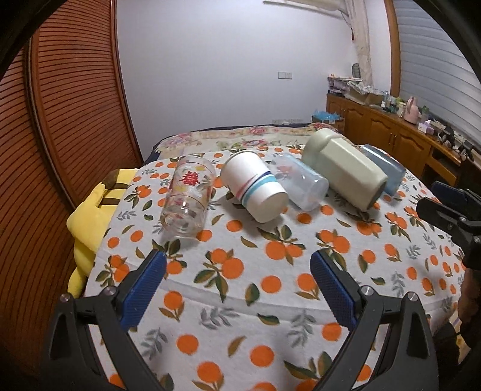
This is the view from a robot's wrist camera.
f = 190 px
Query: From this camera angle, which side of the white paper cup should you search to find the yellow plush: left or right?
Result: left
Query: Sweeping the gripper from the image's right edge toward its left edge, which object does it meet first, the yellow plush or the white paper cup?
Result: the white paper cup
Query: Stretching a string straight from the camera to each, which of the yellow plush or the white paper cup needs more string?
Result: the yellow plush
Query: If the yellow plush and the white paper cup were slid sideways until both sat on one line of sight from the camera, which would be hidden behind the other, the yellow plush or the white paper cup?
Result: the yellow plush
